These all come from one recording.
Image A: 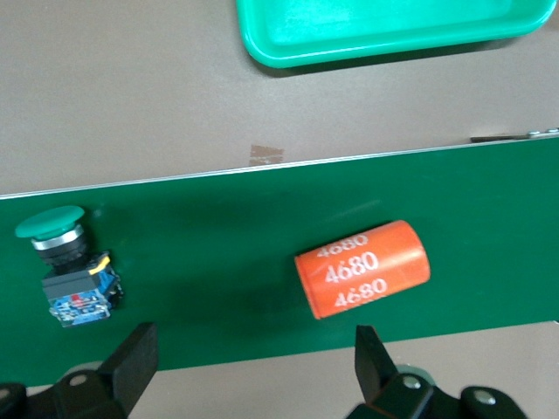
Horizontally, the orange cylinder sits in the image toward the right.
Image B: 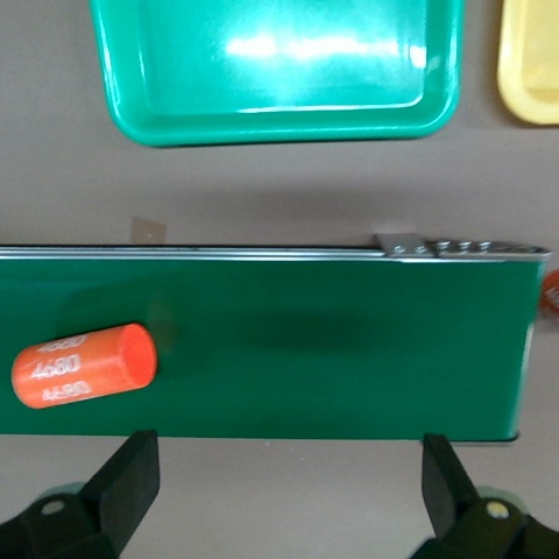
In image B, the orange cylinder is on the left.
